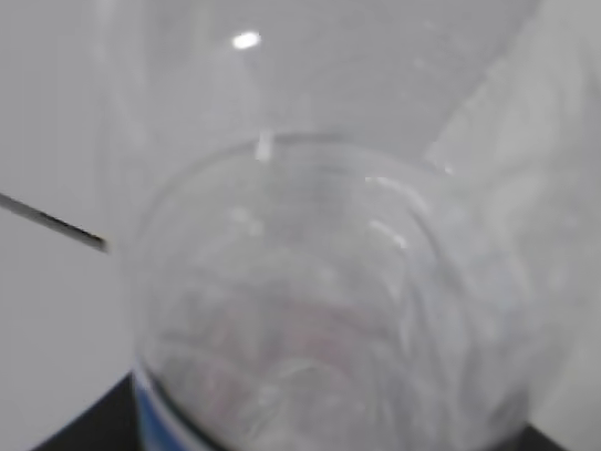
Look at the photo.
viewer distance to point (10, 78) - 369 mm
depth at point (48, 387) - 397 mm
distance camera to point (60, 200) - 389 mm
line length point (10, 78) to point (48, 387) - 219 mm
point (52, 8) distance from point (50, 77) - 44 mm
